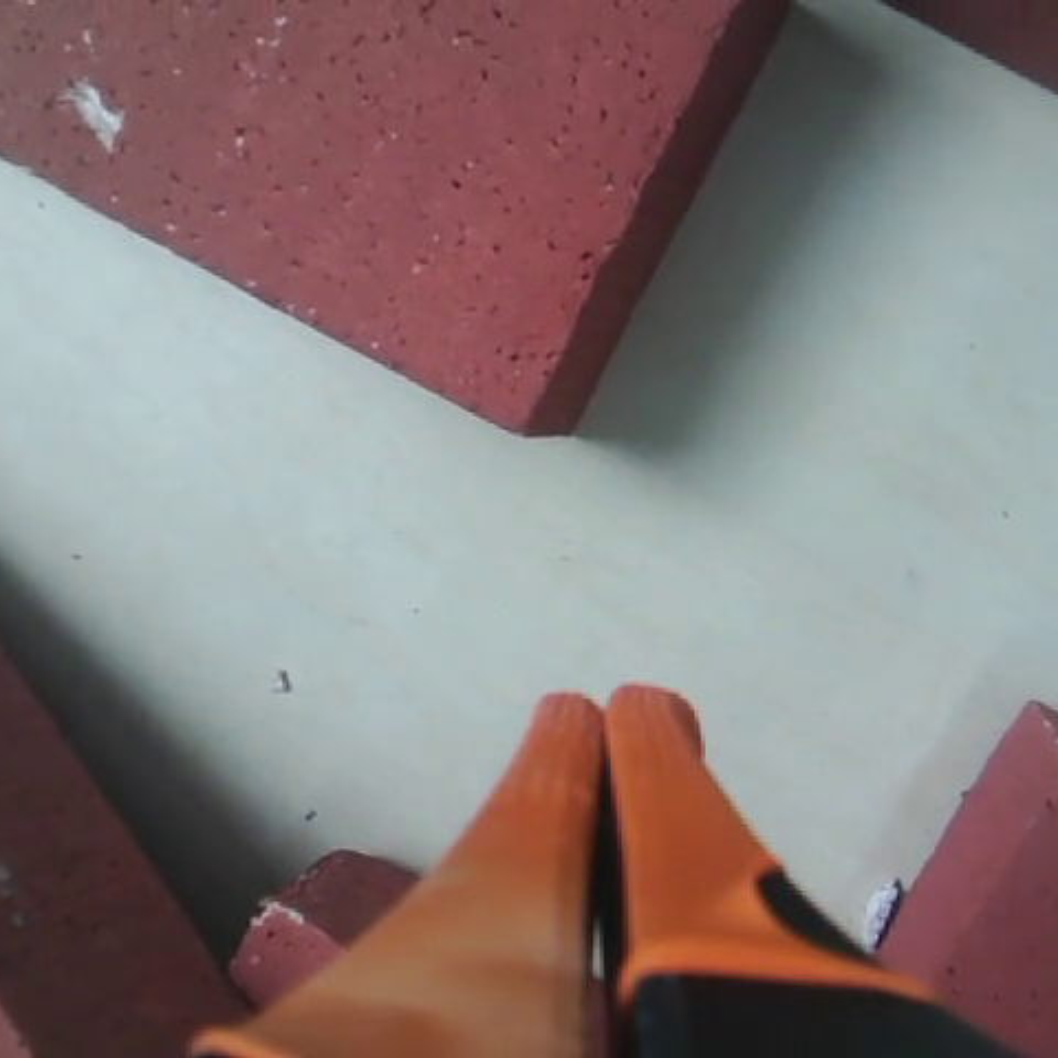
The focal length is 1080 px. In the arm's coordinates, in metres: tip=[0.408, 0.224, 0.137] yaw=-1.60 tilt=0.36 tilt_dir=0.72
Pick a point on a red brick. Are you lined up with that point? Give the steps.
Red brick: pixel (56, 948)
Going straight down, the gripper lands at: (755, 558)
Gap right in the image: about -0.131 m
Gap up in the image: about -0.075 m
Image right, in the arm's axes = (cos(yaw), sin(yaw)) = (cos(-1.60), sin(-1.60)) = (-0.029, -1.000)
Image up, in the arm's axes = (-sin(yaw), cos(yaw)) = (1.000, -0.029)
Move = gap right * image right + gap up * image up = -0.131 * (-0.029, -1.000) + (-0.075) * (1.000, -0.029) = (-0.071, 0.133) m
Goal = tip + move = (0.408, 0.224) + (-0.071, 0.133) = (0.337, 0.357) m
Distance to move = sqrt((-0.071)^2 + 0.133^2) = 0.151 m
Lined up (within 0.02 m)? 0.151 >= 0.02, so no
